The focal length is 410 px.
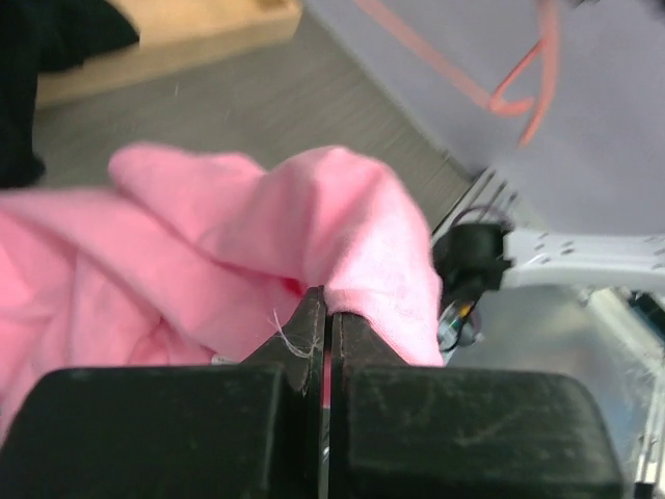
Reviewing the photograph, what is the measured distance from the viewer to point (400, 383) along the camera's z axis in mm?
34

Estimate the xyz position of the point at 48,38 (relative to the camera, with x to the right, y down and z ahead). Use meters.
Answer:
(-0.249, -0.186, 0.353)

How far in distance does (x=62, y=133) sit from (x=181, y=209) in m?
0.305

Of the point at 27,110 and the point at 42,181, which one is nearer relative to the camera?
the point at 27,110

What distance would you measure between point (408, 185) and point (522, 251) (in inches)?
9.76

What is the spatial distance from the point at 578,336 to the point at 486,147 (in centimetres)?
37.9

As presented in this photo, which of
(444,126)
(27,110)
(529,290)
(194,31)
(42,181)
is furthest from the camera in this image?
(444,126)

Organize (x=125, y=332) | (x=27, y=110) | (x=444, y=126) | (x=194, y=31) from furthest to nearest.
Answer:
(x=444, y=126) > (x=194, y=31) > (x=27, y=110) > (x=125, y=332)

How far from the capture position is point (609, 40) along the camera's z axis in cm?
56.1

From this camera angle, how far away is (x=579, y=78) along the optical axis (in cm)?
60.7

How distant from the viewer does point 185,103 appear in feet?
1.795

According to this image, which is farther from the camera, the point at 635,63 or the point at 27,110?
the point at 635,63

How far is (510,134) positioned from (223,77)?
49.4 cm

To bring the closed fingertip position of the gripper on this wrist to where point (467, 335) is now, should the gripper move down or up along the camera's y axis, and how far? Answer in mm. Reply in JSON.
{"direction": "down", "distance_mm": 107}

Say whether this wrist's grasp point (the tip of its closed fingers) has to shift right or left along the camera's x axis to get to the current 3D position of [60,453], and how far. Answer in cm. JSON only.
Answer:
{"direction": "left", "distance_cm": 1.8}

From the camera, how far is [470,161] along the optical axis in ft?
2.616

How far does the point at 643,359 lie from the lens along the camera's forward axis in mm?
779

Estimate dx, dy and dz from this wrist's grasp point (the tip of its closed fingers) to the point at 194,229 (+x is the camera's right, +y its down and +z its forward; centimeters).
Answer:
(-8.7, -3.1, 11.4)

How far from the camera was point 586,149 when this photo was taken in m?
0.660

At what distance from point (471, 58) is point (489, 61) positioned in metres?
0.032

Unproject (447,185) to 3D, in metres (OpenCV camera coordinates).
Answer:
(0.202, -0.116, 0.716)

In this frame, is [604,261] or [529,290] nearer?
[604,261]

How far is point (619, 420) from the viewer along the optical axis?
2.261 ft

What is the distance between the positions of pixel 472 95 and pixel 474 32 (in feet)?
0.333

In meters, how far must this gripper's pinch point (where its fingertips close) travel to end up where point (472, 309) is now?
0.505

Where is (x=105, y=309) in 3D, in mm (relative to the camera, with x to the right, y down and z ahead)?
(-154, 39, 273)

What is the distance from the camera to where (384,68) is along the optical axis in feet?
2.569
